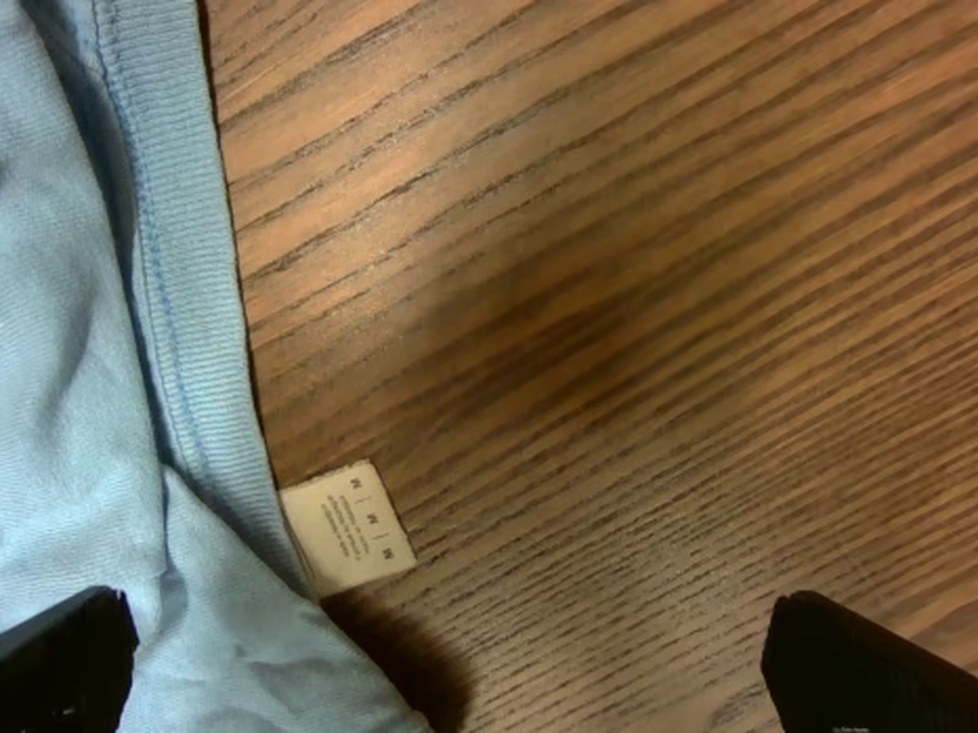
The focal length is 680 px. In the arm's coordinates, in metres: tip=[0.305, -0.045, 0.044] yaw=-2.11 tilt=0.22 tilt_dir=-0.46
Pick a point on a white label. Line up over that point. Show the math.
White label: at (351, 536)
Where the gripper would land: (454, 486)
Gap right in the image ≈ -0.023 m
Gap up in the image ≈ -0.012 m
Image right, in the arm's axes = (cos(yaw), sin(yaw)) = (cos(-2.11), sin(-2.11)) = (-0.513, -0.858)
Image up, in the arm's axes = (-sin(yaw), cos(yaw)) = (0.858, -0.513)
Move = gap right · image right + gap up · image up = -0.023 · (-0.513, -0.858) + (-0.012) · (0.858, -0.513) = (0.002, 0.026) m
Target = tip + move = (0.305, -0.045) + (0.002, 0.026) = (0.307, -0.019) m
Distance to move = √(0.002² + 0.026²) = 0.026 m
Already lined up (within 0.02 m)? 0.026 ≥ 0.02, so no
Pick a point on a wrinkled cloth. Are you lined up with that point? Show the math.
Wrinkled cloth: at (24, 444)
Where the gripper would land: (454, 486)
Gap right in the image ≈ -0.084 m
Gap up in the image ≈ 0.012 m
Image right, in the arm's axes = (cos(yaw), sin(yaw)) = (cos(-2.11), sin(-2.11)) = (-0.513, -0.858)
Image up, in the arm's axes = (-sin(yaw), cos(yaw)) = (0.858, -0.513)
Move = gap right · image right + gap up · image up = -0.084 · (-0.513, -0.858) + 0.012 · (0.858, -0.513) = (0.053, 0.066) m
Target = tip + move = (0.305, -0.045) + (0.053, 0.066) = (0.358, 0.021) m
Distance to move = √(0.053² + 0.066²) = 0.085 m
Lined up (within 0.02 m)? 0.085 ≥ 0.02, so no
